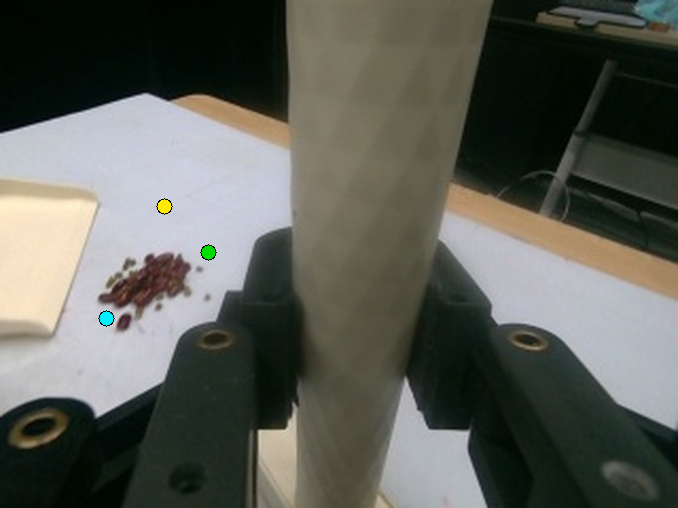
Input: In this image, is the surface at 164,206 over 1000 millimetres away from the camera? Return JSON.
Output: {"value": false}
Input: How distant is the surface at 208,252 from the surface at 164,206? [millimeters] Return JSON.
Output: {"value_mm": 87}
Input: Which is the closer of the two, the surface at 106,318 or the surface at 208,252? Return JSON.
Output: {"value": "surface at 106,318"}
